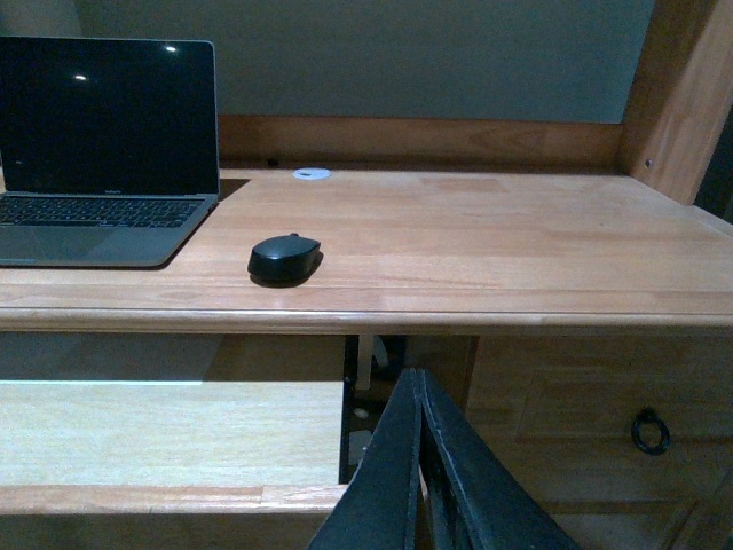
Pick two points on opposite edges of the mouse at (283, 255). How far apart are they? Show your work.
Actual size ≈ 5.3 cm
Edges: (280, 236), (289, 286)
Size in pixels = sqrt((289 - 280)^2 + (286 - 236)^2) = 51 px
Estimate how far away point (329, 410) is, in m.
0.398
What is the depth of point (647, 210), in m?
0.632
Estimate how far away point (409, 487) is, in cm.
6.7
